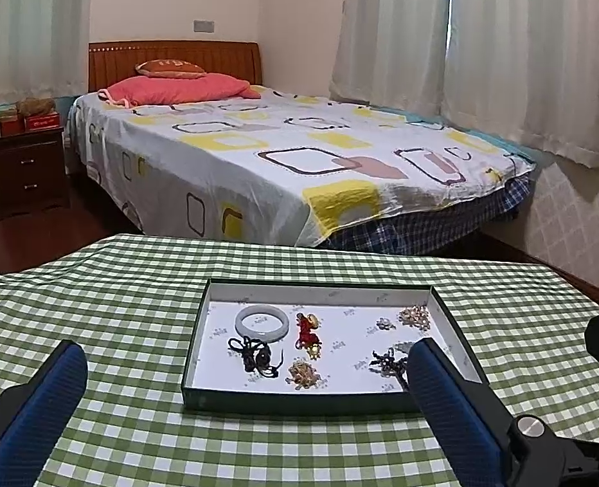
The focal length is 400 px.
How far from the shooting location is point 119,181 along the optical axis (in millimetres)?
1536

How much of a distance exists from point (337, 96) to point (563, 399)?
2.265 metres

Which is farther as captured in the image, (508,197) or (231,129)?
(508,197)

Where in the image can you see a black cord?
[253,354]

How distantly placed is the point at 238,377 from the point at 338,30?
2.455 meters

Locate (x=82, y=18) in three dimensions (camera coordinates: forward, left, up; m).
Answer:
(1.835, 1.256, 1.355)

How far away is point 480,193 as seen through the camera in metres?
1.298

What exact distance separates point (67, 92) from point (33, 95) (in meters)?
0.215

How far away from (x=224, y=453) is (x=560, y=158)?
1.858m

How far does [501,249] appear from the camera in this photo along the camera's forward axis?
1847 mm

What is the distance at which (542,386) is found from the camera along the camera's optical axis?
42.1 cm

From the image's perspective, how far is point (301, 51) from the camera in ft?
8.510

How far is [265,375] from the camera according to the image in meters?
0.423

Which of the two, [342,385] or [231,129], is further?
[231,129]

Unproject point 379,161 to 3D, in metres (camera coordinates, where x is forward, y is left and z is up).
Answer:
(1.101, -0.231, 0.230)

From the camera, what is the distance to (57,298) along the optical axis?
49.3cm

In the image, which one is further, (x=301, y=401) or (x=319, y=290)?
(x=319, y=290)

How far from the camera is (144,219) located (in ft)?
4.514
